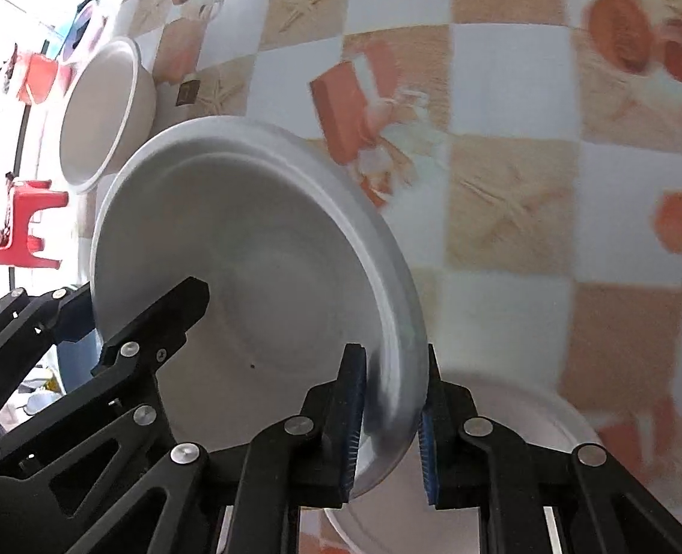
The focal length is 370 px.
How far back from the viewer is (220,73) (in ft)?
0.76

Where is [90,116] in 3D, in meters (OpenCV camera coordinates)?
(-0.246, -0.147, 0.272)

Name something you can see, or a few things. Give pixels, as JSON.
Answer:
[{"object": "white plate", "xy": [395, 532]}]

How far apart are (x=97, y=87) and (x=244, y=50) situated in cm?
16.9

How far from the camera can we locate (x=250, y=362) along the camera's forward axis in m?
0.14

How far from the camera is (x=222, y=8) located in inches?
9.11

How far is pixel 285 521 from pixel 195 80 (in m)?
0.29

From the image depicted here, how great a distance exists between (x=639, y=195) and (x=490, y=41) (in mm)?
111

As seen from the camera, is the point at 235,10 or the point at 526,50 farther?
the point at 235,10

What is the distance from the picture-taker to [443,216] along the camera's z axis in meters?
0.18

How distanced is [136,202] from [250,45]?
0.17 metres

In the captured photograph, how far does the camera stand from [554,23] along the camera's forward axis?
0.14 metres

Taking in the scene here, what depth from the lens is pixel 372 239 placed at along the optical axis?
8.5 centimetres

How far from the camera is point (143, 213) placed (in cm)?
11.9

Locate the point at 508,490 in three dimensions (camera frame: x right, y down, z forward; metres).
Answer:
(0.028, 0.038, 0.053)

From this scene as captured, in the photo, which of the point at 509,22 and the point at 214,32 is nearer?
the point at 509,22

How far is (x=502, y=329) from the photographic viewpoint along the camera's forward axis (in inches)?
6.60

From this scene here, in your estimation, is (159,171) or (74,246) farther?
(74,246)
